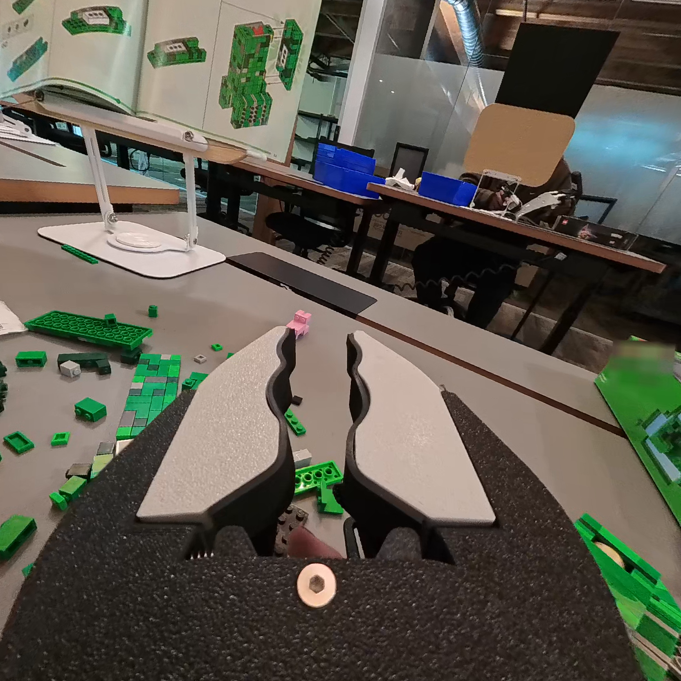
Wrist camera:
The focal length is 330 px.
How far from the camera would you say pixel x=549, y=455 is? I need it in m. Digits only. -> 0.31
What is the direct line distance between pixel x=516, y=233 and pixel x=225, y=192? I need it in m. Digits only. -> 1.86
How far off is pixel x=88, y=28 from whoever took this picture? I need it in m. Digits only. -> 0.36
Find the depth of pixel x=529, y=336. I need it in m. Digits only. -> 2.92
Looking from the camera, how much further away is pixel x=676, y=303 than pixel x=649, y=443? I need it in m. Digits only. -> 2.81
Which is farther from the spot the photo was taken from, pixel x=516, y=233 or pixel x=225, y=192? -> pixel x=225, y=192
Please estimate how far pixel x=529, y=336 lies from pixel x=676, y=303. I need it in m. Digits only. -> 1.42
